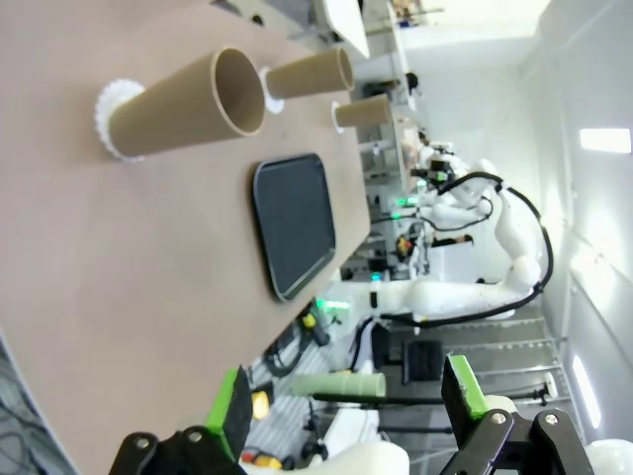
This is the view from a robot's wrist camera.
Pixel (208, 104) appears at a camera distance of 0.27 metres.
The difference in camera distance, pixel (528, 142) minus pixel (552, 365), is 0.87 metres.
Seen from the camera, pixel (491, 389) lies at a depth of 3.58 metres.
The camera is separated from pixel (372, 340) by 2.82 metres.
